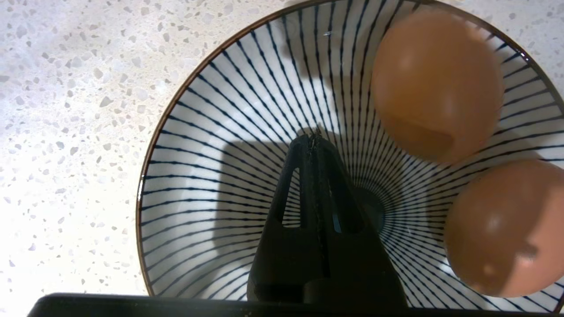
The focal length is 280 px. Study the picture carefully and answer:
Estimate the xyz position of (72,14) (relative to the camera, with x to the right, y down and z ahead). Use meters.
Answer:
(-0.097, -0.066, 0.130)

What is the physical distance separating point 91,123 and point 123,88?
0.91 inches

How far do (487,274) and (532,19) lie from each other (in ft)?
0.40

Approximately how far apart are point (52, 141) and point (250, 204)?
0.330 ft

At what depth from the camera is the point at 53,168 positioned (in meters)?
0.14

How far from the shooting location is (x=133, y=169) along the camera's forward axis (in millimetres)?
139

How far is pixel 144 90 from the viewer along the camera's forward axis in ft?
0.44

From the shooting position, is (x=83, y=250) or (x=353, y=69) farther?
(x=83, y=250)

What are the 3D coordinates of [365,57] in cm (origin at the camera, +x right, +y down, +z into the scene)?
(3.5, -4.2, 12.0)

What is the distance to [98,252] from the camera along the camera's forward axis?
0.14 m

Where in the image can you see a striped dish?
(176, 132)

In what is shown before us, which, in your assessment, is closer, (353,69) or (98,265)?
(353,69)

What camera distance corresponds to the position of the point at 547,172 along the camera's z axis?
0.11 meters

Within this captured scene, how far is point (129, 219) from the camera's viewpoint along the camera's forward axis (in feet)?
0.47

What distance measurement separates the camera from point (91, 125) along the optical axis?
5.36 inches

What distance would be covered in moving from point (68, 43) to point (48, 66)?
14 millimetres

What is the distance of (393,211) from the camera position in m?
0.14
